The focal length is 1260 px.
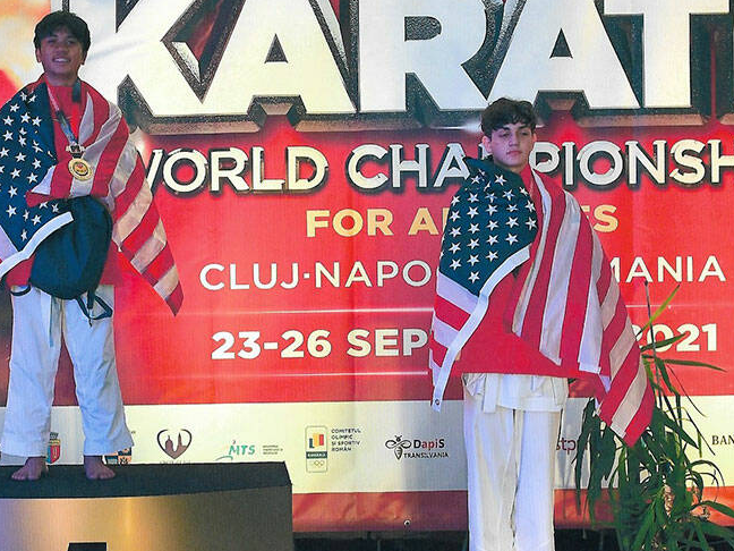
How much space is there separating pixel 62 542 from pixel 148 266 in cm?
98

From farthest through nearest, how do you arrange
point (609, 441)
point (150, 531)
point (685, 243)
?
1. point (685, 243)
2. point (609, 441)
3. point (150, 531)

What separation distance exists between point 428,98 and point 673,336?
1.40 metres

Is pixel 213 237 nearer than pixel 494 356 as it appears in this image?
No

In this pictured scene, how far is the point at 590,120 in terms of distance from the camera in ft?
17.2

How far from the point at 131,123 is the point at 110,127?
119 cm

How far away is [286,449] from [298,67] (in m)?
1.55

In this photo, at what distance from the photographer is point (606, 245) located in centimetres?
530

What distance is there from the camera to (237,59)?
16.7 ft

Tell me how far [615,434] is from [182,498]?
1.75 m

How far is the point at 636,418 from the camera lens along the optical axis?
4.01 m

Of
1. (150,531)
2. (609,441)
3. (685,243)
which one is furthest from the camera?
(685,243)

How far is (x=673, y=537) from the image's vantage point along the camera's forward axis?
4286 mm

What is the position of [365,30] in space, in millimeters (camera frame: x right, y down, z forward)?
(-9, -995, 5136)

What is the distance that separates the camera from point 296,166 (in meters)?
5.14

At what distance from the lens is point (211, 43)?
5081 millimetres

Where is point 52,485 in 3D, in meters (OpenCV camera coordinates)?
(-0.93, 0.62, 3.66)

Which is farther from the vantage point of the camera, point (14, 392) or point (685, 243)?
point (685, 243)

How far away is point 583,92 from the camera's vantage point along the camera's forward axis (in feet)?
17.1

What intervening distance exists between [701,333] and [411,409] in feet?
4.05

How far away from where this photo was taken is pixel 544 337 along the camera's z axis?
3.78 metres

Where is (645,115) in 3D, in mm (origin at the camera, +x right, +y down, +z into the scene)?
(1124, -652, 5255)
